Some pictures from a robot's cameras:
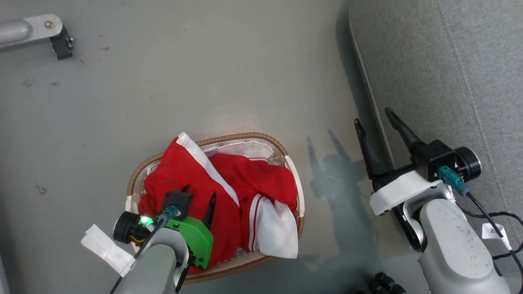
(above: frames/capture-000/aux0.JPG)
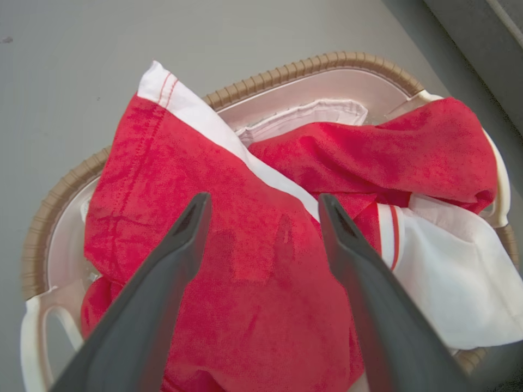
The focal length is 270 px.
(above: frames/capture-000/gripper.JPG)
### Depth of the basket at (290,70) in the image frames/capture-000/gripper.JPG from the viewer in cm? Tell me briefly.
Roughly 18.2 cm.

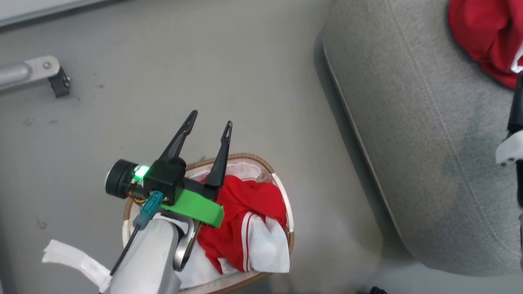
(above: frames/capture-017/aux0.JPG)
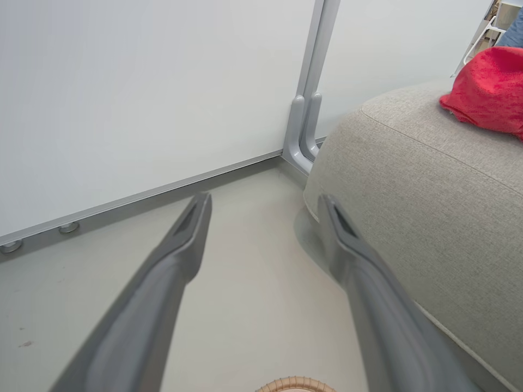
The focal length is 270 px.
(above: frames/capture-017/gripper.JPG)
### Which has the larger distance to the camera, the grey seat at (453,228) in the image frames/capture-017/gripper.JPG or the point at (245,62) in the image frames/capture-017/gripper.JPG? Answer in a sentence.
The point at (245,62) in the image frames/capture-017/gripper.JPG is the more distant one.

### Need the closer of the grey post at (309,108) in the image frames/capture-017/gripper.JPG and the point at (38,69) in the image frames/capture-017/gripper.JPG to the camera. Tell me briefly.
Should be the point at (38,69) in the image frames/capture-017/gripper.JPG.

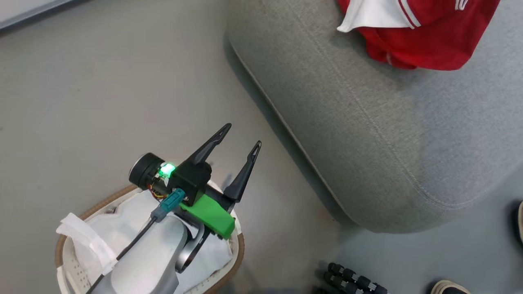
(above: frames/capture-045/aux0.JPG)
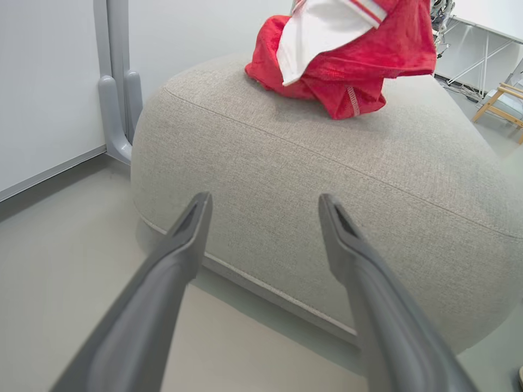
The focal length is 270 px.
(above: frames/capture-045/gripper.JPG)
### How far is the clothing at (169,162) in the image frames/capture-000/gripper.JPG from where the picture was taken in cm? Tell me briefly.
About 15.5 cm.

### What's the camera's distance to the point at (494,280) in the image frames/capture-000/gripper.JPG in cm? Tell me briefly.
Roughly 18.1 cm.

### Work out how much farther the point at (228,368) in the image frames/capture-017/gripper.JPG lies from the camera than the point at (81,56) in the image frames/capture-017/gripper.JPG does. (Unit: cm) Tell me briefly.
Around 6.1 cm, I think.

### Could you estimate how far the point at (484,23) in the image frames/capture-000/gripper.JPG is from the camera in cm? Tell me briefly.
Roughly 30.1 cm.

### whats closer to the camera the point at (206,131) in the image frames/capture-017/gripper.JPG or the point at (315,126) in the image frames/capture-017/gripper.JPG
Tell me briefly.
Going with the point at (206,131) in the image frames/capture-017/gripper.JPG.

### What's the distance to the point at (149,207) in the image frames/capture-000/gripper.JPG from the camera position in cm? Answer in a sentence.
I'd estimate 15.4 cm.

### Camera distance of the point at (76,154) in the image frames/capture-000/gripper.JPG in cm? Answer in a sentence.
It's roughly 29.6 cm from the lens.

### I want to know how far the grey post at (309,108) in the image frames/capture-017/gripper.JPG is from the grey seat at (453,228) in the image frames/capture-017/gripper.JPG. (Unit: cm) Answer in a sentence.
They're about 49.1 cm apart.

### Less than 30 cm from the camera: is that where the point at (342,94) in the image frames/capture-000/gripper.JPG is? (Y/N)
Y

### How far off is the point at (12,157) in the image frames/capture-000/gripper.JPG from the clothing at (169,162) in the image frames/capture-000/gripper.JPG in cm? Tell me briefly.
Best guess: 26.2 cm.

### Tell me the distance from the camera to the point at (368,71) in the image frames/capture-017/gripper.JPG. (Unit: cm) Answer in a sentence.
I'd say 79.2 cm.

